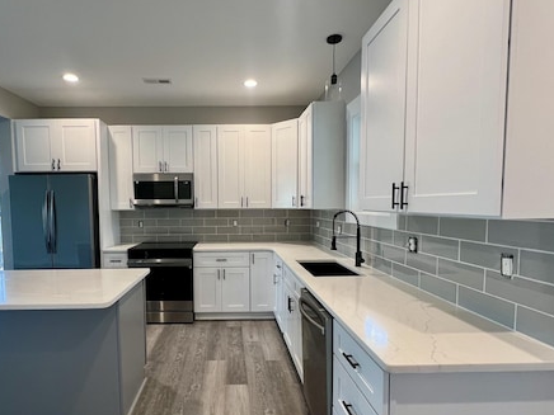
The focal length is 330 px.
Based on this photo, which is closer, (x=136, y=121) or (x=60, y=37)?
(x=60, y=37)

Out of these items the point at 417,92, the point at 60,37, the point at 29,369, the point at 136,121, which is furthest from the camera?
the point at 136,121

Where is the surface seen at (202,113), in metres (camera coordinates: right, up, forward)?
(-1.01, 1.22, 4.34)

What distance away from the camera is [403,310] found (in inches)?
63.3

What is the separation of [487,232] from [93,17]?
104 inches

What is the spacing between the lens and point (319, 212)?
4.21 meters

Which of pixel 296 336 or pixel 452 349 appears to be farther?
pixel 296 336

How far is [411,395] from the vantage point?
3.56 feet

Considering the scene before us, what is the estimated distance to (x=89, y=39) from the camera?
97.9 inches

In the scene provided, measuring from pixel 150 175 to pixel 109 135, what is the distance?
0.71 meters

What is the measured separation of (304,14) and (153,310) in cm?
321

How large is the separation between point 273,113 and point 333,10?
7.16 feet

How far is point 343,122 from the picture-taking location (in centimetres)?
331

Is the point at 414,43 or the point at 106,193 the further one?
the point at 106,193

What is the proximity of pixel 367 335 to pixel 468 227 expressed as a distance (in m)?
0.76

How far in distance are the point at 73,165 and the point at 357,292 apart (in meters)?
3.44

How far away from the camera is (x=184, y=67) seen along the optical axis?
10.2 ft

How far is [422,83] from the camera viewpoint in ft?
4.61

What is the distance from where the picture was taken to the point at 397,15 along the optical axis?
160 centimetres

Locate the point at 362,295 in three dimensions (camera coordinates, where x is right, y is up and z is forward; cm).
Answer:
(45, -49, 186)

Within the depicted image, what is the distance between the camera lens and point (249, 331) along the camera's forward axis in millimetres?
3527

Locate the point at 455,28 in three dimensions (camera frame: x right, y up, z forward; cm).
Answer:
(57, 59, 123)

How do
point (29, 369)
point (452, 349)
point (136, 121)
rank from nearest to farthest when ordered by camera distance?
point (452, 349)
point (29, 369)
point (136, 121)
